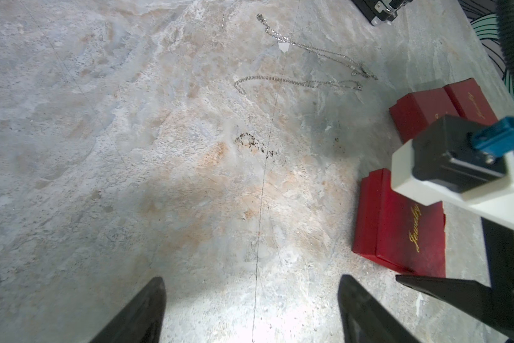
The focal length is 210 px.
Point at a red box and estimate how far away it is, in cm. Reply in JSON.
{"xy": [398, 238], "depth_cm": 19.8}
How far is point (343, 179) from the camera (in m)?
0.241
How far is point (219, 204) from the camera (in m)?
0.186
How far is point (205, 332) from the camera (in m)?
0.157
